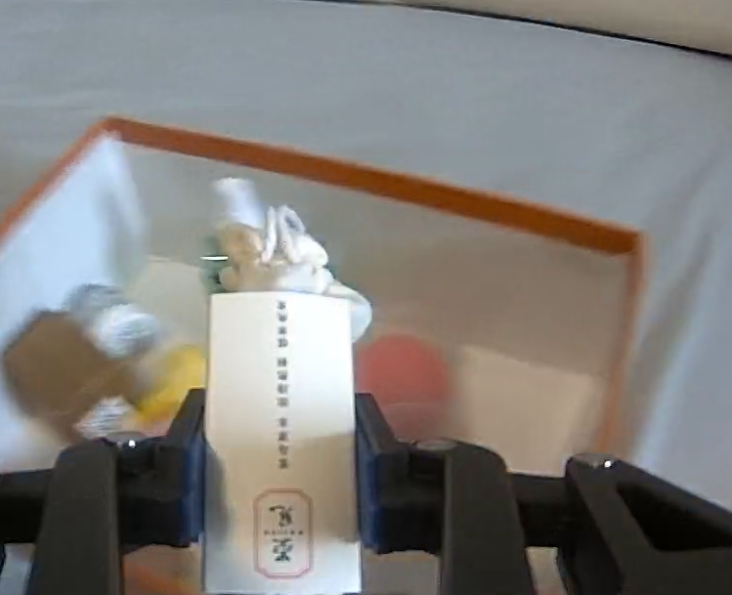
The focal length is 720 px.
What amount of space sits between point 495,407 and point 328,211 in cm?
13.6

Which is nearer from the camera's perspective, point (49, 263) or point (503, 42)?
point (49, 263)

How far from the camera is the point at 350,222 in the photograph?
0.36 meters

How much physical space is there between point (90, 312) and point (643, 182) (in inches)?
15.24

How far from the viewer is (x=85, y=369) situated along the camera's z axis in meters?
0.34

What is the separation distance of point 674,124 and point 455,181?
0.670ft

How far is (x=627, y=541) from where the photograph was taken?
71 mm

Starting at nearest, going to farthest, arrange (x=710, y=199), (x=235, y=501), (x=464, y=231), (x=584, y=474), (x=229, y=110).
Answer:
(x=584, y=474) < (x=235, y=501) < (x=464, y=231) < (x=710, y=199) < (x=229, y=110)

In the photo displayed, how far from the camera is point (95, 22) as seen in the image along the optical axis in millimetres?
679

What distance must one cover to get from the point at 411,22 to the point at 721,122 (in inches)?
11.81

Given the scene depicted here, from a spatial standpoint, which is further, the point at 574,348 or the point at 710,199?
the point at 710,199

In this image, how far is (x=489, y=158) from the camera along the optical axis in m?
0.52

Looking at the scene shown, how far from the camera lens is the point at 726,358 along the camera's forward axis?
1.315 feet

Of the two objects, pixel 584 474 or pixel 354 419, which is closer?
pixel 584 474

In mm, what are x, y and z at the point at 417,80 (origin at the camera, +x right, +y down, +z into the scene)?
(45, -180, 589)

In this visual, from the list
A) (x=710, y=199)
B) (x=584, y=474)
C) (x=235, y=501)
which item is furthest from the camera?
(x=710, y=199)

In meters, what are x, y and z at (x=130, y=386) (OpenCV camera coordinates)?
(-0.117, 0.046, 0.350)

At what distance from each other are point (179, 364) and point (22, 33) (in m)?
0.52

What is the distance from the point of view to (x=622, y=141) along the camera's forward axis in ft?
1.75

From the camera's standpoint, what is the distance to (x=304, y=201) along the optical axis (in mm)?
365

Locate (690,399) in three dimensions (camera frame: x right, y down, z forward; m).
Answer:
(0.185, 0.060, 0.385)

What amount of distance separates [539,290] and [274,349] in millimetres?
247

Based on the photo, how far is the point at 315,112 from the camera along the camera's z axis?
0.56 m
